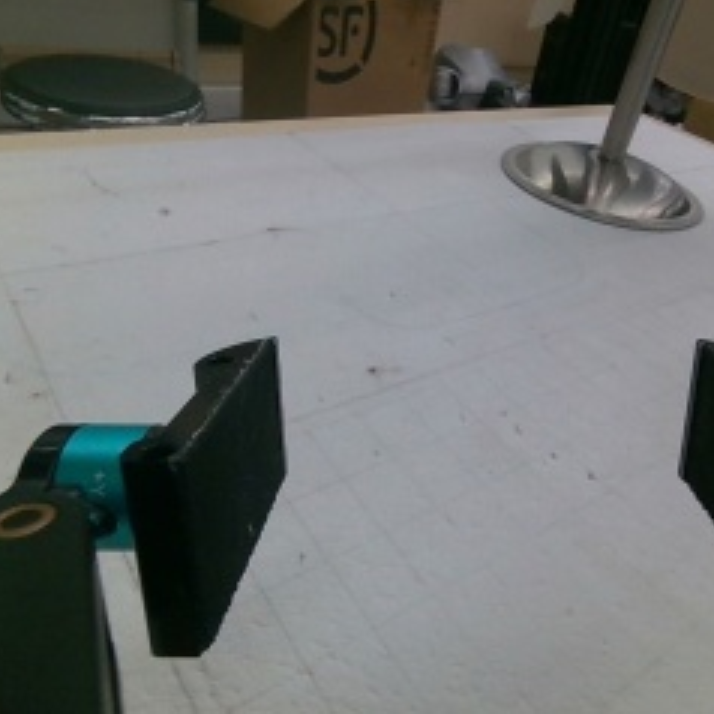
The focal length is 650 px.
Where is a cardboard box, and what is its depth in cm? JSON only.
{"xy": [337, 46], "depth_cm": 170.3}
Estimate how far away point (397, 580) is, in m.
0.182
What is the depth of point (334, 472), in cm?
21.0
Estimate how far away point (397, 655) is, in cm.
16.4
